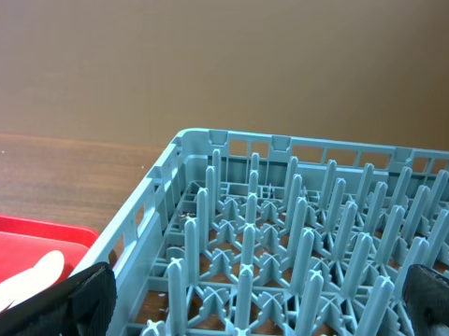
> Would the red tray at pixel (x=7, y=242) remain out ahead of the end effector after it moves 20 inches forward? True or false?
false
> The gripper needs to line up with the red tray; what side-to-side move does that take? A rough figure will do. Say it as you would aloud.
left by eleven inches
